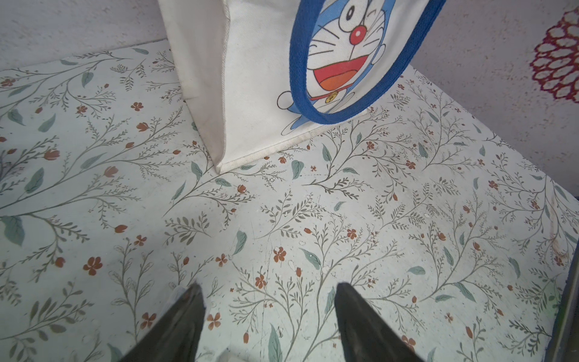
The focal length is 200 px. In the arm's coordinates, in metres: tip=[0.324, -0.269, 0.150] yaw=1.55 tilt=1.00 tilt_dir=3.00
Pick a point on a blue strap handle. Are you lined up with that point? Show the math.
Blue strap handle: at (302, 38)
Going straight down, the gripper lands at: (252, 299)
Gap right in the picture ≈ 0.017 m
Gap up in the picture ≈ 0.158 m
Picture right, in the arm's axes = (cos(yaw), sin(yaw)) = (cos(1.55), sin(1.55)) = (0.021, 1.000)
Picture up, in the arm's axes = (-sin(yaw), cos(yaw)) = (-1.000, 0.021)
Move = gap right × picture right + gap up × picture up = 0.017 × (0.021, 1.000) + 0.158 × (-1.000, 0.021) = (-0.158, 0.020) m
Goal = tip + move = (0.324, -0.269) + (-0.158, 0.020) = (0.166, -0.249) m
Distance to move = √((-0.158)² + 0.020²) = 0.159 m
Lined up (within 0.02 m)? 0.159 ≥ 0.02, so no
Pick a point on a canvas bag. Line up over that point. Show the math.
Canvas bag: at (286, 67)
Going straight down, the gripper lands at: (252, 299)
Gap right in the picture ≈ 0.011 m
Gap up in the picture ≈ 0.173 m
Picture right, in the arm's axes = (cos(yaw), sin(yaw)) = (cos(1.55), sin(1.55)) = (0.021, 1.000)
Picture up, in the arm's axes = (-sin(yaw), cos(yaw)) = (-1.000, 0.021)
Move = gap right × picture right + gap up × picture up = 0.011 × (0.021, 1.000) + 0.173 × (-1.000, 0.021) = (-0.173, 0.015) m
Goal = tip + move = (0.324, -0.269) + (-0.173, 0.015) = (0.151, -0.254) m
Distance to move = √((-0.173)² + 0.015²) = 0.174 m
Lined up to begin with (within 0.02 m)? 0.174 ≥ 0.02, so no
